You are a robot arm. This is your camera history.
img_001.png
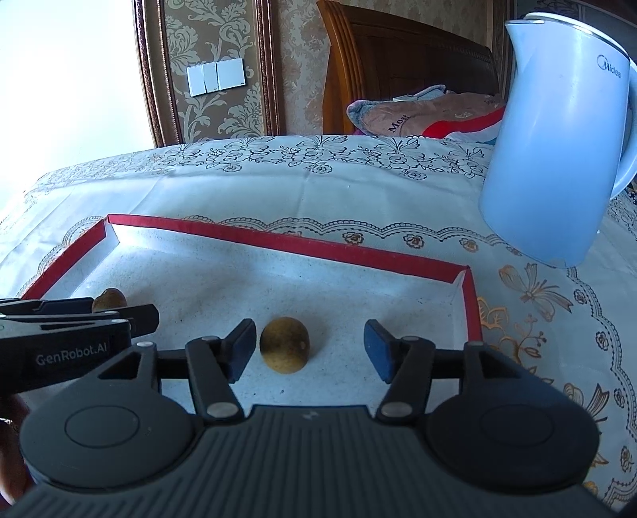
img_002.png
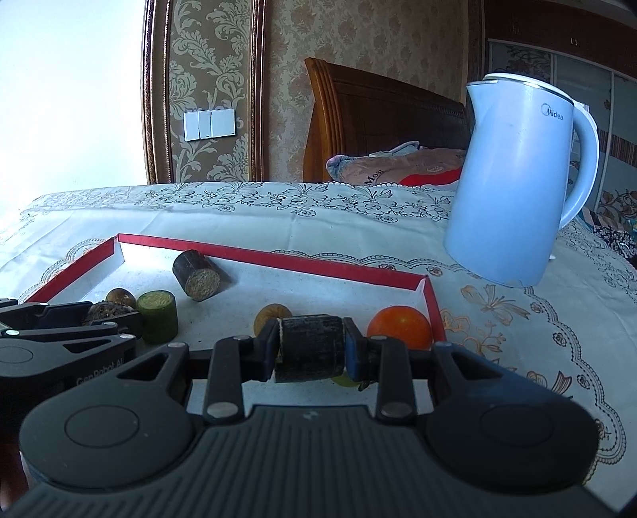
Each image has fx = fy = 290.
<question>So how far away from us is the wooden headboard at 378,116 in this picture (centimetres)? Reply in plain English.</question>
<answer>125.6cm or so.</answer>
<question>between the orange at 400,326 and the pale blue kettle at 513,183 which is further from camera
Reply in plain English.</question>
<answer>the pale blue kettle</answer>
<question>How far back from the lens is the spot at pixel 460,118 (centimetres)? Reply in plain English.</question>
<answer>It's roughly 201.1cm from the lens.</answer>
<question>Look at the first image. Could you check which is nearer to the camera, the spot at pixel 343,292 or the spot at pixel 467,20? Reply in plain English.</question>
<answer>The closer one is the spot at pixel 343,292.</answer>
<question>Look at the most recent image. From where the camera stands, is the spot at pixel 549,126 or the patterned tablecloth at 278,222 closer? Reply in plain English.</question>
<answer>Should be the spot at pixel 549,126.</answer>
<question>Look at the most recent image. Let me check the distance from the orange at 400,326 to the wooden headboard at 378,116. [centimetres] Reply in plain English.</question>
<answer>Roughly 130.2cm in a straight line.</answer>
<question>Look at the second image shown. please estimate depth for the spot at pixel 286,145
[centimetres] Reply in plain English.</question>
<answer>The spot at pixel 286,145 sits about 110.8cm away.</answer>
